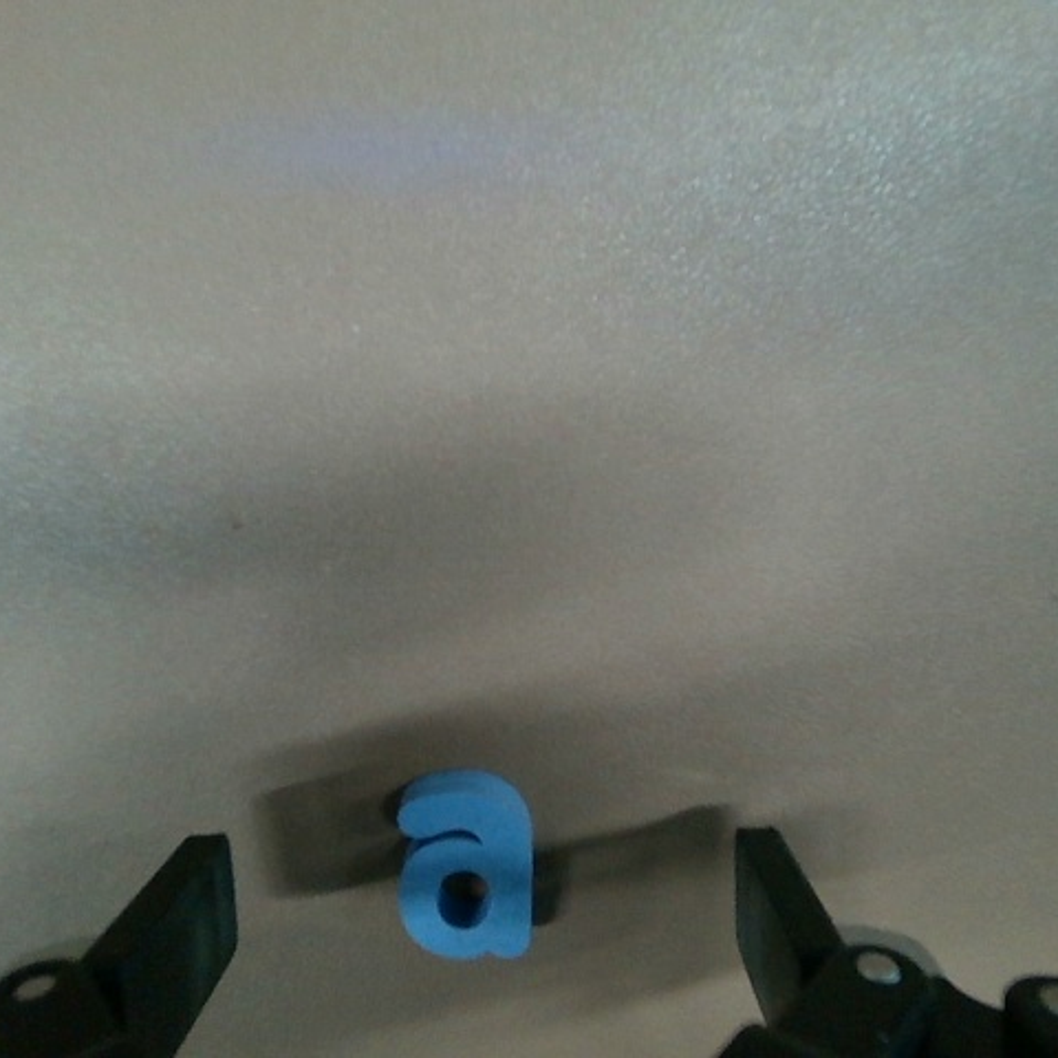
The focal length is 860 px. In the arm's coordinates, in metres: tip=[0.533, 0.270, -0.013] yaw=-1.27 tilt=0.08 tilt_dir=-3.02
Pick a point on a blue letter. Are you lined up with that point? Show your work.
Blue letter: pixel (466, 880)
Going straight down, the gripper lands at: (486, 842)
Offset right in the picture ≈ -0.003 m
Offset up in the picture ≈ -0.002 m
Picture right, in the arm's axes = (cos(yaw), sin(yaw)) = (cos(-1.27), sin(-1.27)) = (0.296, -0.955)
Picture up, in the arm's axes = (-sin(yaw), cos(yaw)) = (0.955, 0.296)
Move = offset right * picture right + offset up * picture up = -0.003 * (0.296, -0.955) + (-0.002) * (0.955, 0.296) = (-0.003, 0.002) m
Target = tip + move = (0.533, 0.270) + (-0.003, 0.002) = (0.530, 0.272) m
Distance to move = sqrt((-0.003)^2 + 0.002^2) = 0.004 m
Lined up (within 0.02 m)? 0.004 < 0.02, so yes
